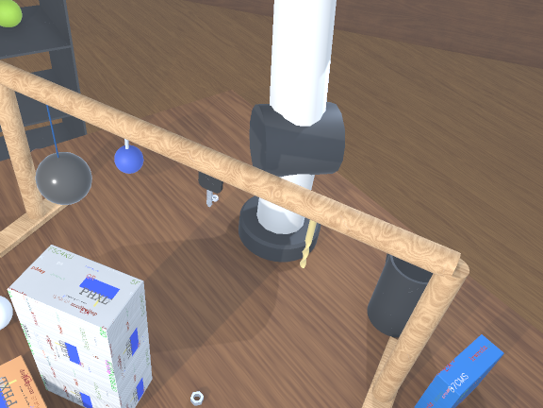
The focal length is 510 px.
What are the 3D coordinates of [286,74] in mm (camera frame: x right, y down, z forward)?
(17, -148, 584)

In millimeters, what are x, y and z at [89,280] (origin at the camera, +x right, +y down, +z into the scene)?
(-161, 68, 443)

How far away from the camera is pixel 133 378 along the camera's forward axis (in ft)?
1.669

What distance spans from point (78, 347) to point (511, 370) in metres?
0.518

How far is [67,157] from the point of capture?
0.617 metres

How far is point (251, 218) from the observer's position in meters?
0.733

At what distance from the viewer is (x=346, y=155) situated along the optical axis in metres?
2.377

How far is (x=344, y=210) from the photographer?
44.9cm

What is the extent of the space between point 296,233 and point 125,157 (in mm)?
281

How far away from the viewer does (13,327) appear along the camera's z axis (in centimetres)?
59.8

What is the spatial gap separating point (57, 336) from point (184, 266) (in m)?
0.260

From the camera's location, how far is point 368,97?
2791 mm

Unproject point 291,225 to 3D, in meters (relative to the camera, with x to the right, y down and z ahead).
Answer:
(0.029, 0.030, 0.709)

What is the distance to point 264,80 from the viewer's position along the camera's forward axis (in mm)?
2796

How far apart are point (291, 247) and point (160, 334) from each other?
21.1 centimetres

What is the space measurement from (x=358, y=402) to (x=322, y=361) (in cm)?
6.3

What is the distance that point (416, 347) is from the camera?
1.623 ft

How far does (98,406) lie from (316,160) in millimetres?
368
